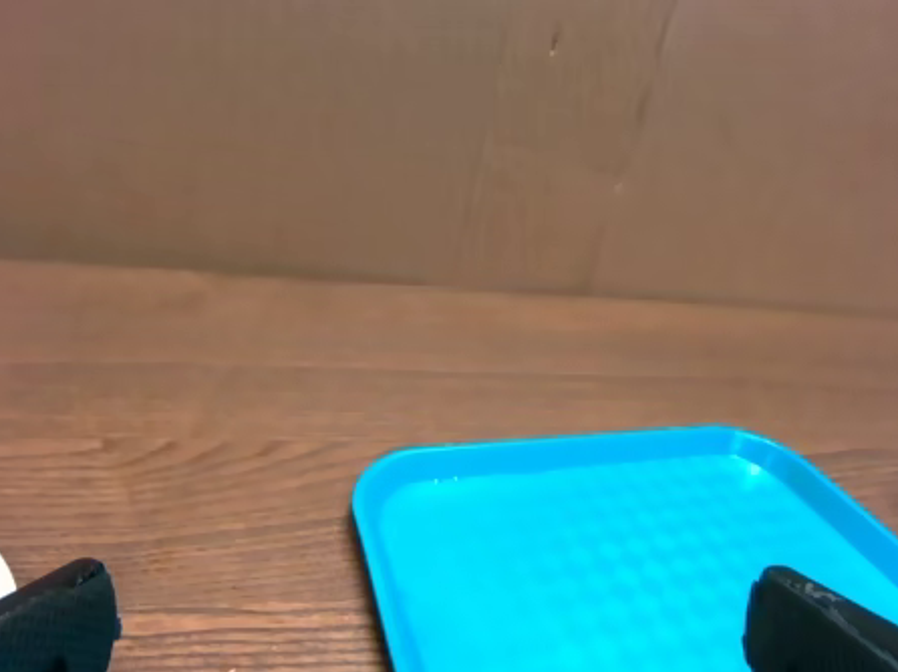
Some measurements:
Operator: In this wrist-cam shot, is the tray at (631, 544) on the left or the right side of the fingers?
Robot: Right.
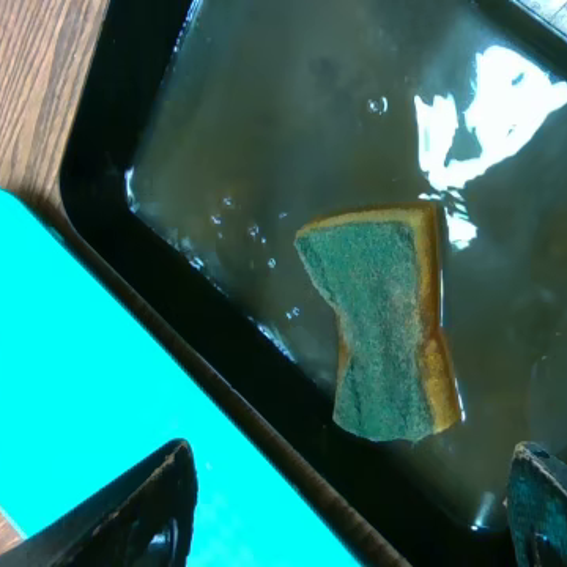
Operator: In this wrist-cam shot, is the sponge on the left or the right side of the fingers?
Robot: Right.
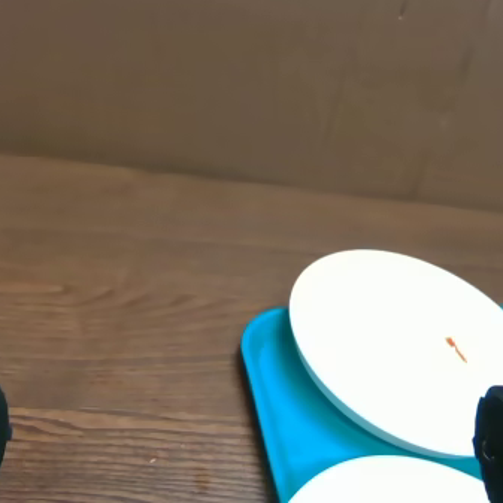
Operator: In this wrist-cam shot, is the tray at (278, 400) on the left or the right side of the fingers?
Robot: Right.
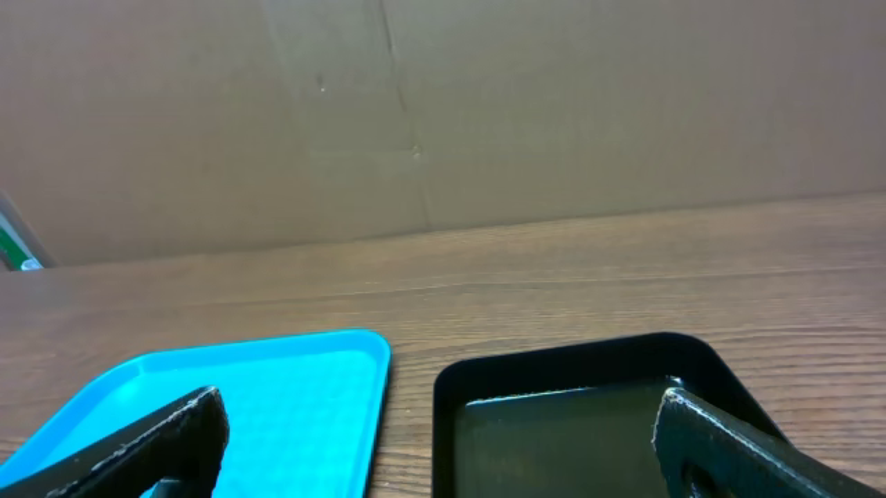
Operator: In this wrist-cam shot, is the blue tray at (251, 394) on the left or the right side of the fingers?
Robot: Left.
